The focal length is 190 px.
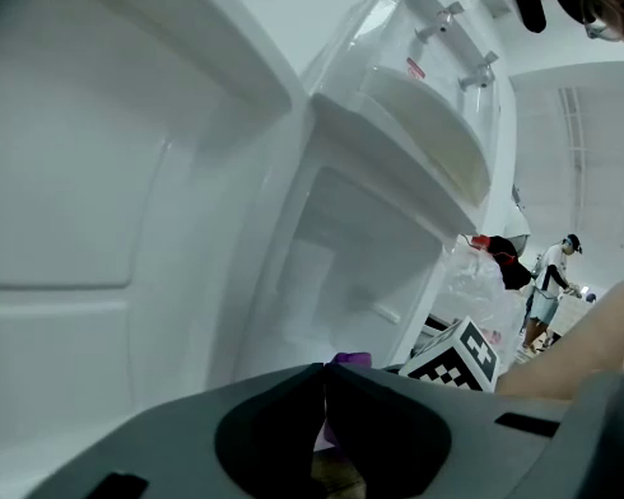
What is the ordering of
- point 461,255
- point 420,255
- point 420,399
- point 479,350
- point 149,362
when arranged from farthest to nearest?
point 461,255 > point 420,255 > point 479,350 > point 149,362 > point 420,399

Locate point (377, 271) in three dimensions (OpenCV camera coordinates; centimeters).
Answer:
(9.9, 3.3, 27.9)

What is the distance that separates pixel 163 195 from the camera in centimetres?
10.0

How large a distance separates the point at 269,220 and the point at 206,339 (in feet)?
0.331

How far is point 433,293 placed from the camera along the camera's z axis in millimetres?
277

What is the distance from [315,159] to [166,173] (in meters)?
0.115

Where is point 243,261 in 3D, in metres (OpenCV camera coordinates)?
(-0.049, 0.008, 0.133)

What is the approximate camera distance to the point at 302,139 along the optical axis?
139mm

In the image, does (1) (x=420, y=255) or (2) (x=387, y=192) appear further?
(1) (x=420, y=255)

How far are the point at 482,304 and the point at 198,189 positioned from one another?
2.113 feet

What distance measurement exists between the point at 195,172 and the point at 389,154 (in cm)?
15.7

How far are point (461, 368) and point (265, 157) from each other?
22.6 cm

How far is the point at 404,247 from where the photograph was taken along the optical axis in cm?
27.4

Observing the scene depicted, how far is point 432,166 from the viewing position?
0.541 feet

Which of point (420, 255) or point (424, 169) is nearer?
point (424, 169)

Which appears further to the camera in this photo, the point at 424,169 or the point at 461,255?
the point at 461,255

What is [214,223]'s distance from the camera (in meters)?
0.119

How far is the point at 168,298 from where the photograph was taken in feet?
0.359

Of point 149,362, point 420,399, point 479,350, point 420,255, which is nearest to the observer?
point 420,399

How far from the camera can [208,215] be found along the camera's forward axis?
0.385ft

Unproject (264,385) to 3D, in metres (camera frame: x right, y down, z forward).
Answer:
(-0.022, 0.059, 0.071)

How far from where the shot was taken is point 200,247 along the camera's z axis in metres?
0.117

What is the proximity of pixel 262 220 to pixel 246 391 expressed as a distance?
0.107 meters
